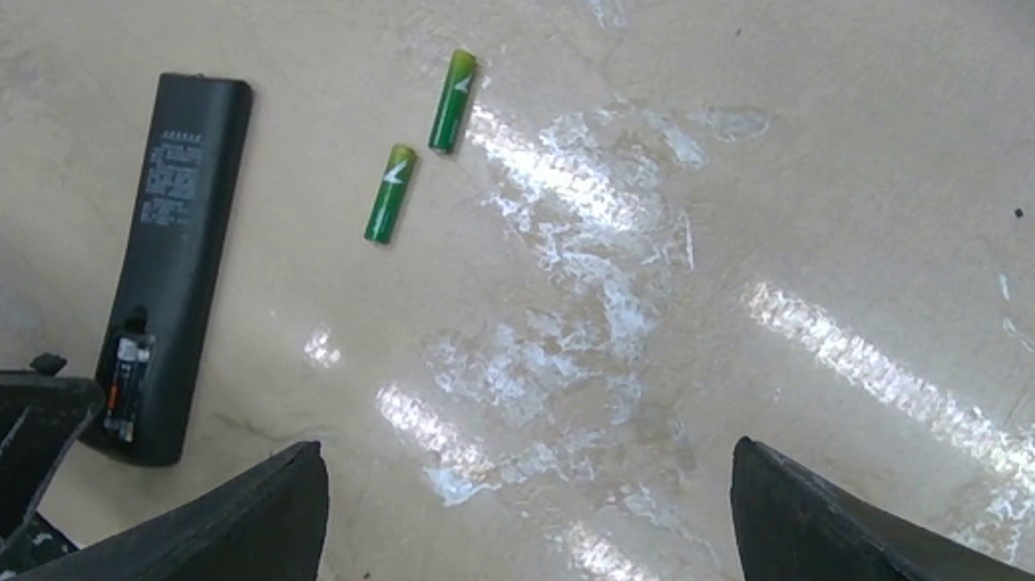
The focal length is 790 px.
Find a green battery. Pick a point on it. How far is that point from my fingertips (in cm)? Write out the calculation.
Where the fingertips would meet: pixel (525, 458), depth: about 14.9 cm
Green battery: pixel (462, 68), depth: about 33.5 cm
Forward = object depth - fingertip depth = 33.5 - 14.9 = 18.6 cm
Right of the fingertips: about -2.9 cm
Down from the fingertips: about -14.5 cm
Straight-line distance = sqrt(forward^2 + right^2 + down^2) = sqrt(18.6^2 + (-2.9)^2 + (-14.5)^2) = 23.8 cm
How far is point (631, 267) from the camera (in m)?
0.317
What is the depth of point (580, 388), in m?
0.320
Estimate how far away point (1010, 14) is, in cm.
28.5
